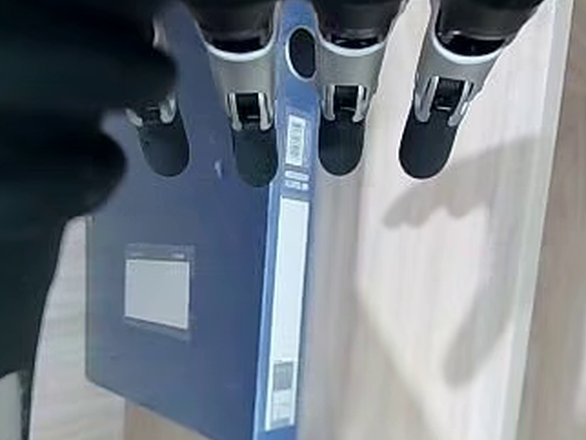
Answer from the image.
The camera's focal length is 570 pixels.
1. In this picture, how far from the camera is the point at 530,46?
It's about 28.6 centimetres away.
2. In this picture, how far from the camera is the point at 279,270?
It's about 33.4 centimetres away.
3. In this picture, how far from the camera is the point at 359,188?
It's about 34.1 centimetres away.
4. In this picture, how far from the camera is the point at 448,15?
It's about 11.3 centimetres away.
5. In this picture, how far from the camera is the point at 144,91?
It's about 6.5 centimetres away.
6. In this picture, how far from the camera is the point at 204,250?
It's about 36.8 centimetres away.
